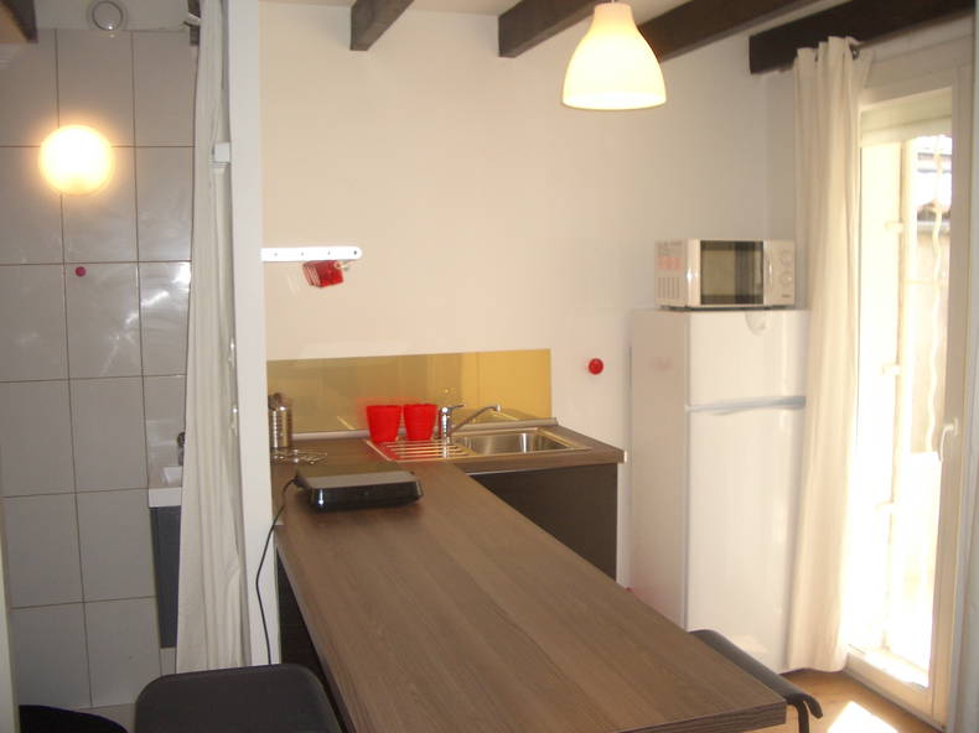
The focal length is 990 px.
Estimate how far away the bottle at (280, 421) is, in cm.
344.3
